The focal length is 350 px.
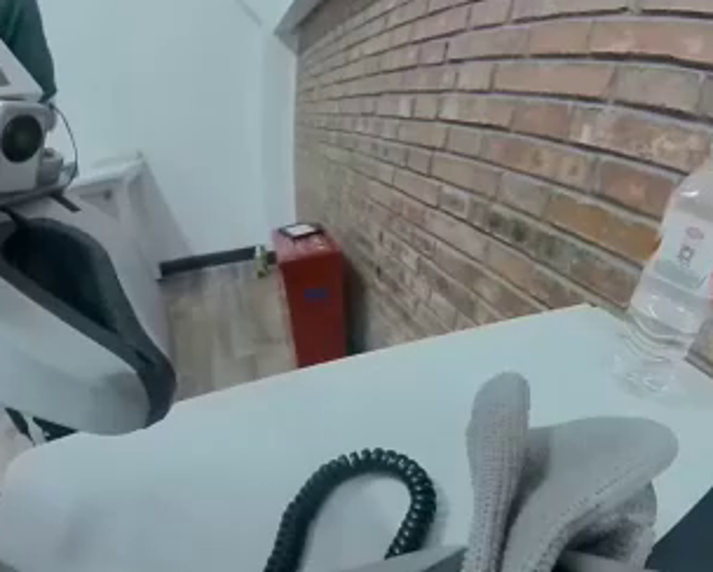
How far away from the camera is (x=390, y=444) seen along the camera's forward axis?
0.215 metres

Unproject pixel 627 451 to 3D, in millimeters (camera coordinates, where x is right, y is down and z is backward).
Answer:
(80, 49, -78)

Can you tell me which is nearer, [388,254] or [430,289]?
[430,289]

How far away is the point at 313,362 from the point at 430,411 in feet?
3.818

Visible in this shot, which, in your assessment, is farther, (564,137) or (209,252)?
(209,252)

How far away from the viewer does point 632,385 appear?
0.231m

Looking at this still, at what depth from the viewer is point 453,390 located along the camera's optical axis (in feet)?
0.844

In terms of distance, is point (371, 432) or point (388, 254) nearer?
point (371, 432)

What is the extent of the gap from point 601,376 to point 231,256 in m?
2.615

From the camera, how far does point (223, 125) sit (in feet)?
7.545

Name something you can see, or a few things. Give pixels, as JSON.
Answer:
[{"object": "cloth", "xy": [540, 470]}]

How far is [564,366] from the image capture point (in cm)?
27.6

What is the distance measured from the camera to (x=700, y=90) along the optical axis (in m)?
0.243

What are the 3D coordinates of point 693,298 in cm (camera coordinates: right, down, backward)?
(23.2, -0.4, -17.8)

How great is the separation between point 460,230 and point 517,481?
2.126ft

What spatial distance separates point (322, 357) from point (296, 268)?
1.170ft

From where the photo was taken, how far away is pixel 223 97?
223.6cm

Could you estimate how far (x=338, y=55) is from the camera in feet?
4.493
